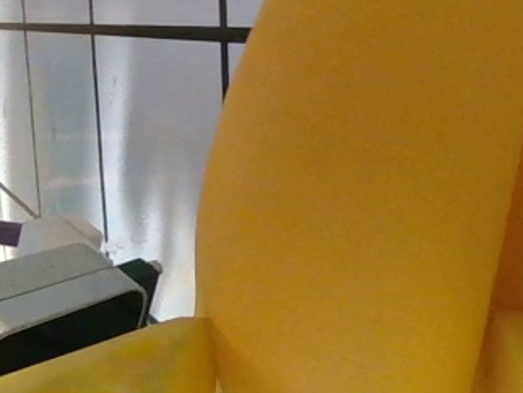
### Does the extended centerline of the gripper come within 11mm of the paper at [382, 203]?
no

